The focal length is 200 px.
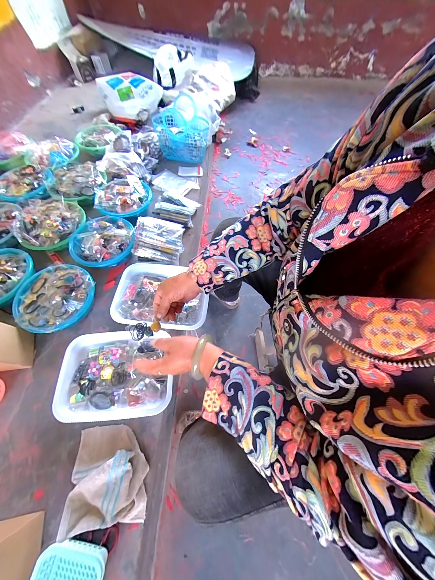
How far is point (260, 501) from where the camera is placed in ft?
0.866

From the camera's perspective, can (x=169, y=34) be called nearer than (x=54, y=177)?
No

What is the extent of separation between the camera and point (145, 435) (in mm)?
531

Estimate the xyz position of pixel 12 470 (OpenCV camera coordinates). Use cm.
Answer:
(-49.9, 44.1, 49.1)

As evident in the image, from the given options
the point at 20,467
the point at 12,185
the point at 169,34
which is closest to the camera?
the point at 20,467

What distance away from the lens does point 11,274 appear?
65.5 centimetres

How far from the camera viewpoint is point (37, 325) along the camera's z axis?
1.896 feet

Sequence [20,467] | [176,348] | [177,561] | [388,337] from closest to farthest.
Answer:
1. [388,337]
2. [176,348]
3. [20,467]
4. [177,561]

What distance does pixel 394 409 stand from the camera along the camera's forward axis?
0.517 feet

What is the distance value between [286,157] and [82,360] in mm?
1746

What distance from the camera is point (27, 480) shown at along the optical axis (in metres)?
0.480

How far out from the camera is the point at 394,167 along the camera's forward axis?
0.141 m

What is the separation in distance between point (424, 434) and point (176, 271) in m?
0.659

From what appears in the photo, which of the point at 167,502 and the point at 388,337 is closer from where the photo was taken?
the point at 388,337

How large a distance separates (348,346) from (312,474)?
0.521 ft

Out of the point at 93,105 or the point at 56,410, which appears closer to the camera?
the point at 56,410

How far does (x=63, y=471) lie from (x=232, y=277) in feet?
2.063

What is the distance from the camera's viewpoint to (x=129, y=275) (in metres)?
0.681

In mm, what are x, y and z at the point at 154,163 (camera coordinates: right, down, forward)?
(-324, -653, 1041)

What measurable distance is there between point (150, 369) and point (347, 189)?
0.355m

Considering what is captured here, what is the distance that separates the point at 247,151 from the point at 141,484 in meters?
1.839

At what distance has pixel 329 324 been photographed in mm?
165

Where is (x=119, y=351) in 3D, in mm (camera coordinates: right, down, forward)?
(-279, 176, 574)
